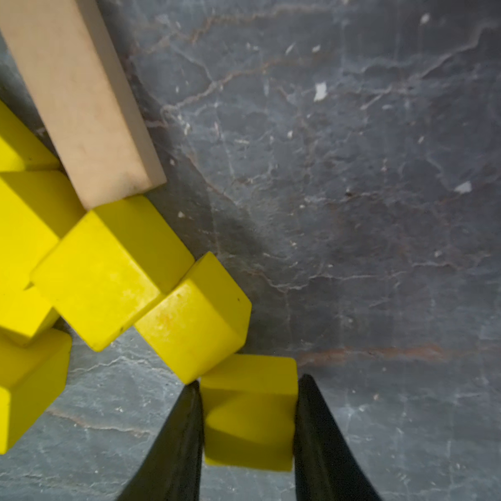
Prompt: Would a gripper nudging the tan bar straight to the image's closest side edge push it left or right?
(1) left (2) right
Response: (1) left

Prompt: Moving the tan bar away from the photo's centre by pulling: which side is the puller on, left or right?
(1) left (2) right
Response: (1) left

